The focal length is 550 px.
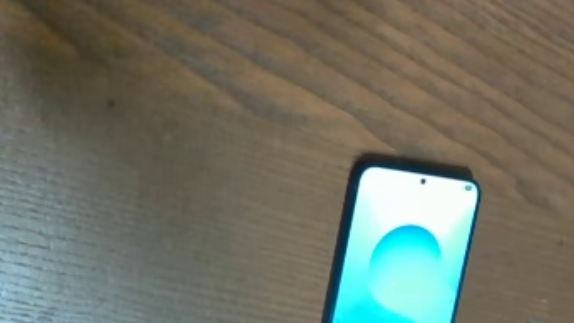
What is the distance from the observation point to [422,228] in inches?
10.91

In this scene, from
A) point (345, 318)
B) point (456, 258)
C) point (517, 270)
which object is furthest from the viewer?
point (517, 270)

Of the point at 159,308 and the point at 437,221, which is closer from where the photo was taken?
the point at 159,308

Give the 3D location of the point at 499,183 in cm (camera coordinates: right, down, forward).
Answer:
(11.7, 1.2, 30.5)

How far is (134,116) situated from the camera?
22.5cm

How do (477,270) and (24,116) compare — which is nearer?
(24,116)

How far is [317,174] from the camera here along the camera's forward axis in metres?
0.261

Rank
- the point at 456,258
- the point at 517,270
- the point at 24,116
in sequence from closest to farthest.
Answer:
the point at 24,116 → the point at 456,258 → the point at 517,270

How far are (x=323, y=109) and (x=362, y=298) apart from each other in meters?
0.095

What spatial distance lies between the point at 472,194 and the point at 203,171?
0.143 m

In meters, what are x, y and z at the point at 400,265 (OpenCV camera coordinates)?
(0.057, 0.052, 0.274)

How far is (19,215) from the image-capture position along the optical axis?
212mm

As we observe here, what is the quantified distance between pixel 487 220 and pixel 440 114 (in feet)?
0.223

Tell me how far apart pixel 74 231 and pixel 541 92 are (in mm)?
255

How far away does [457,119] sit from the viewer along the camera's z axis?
0.949ft

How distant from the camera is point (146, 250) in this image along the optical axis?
0.233 metres

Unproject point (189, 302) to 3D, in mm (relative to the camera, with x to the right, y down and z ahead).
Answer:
(-44, 64, 244)

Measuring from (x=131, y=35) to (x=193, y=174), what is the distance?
0.064 metres

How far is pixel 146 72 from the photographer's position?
8.86 inches

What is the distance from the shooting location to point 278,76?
24.8 cm

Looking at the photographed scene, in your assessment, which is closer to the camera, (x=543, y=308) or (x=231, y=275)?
(x=231, y=275)

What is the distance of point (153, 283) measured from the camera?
236mm

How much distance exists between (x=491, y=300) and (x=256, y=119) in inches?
6.92
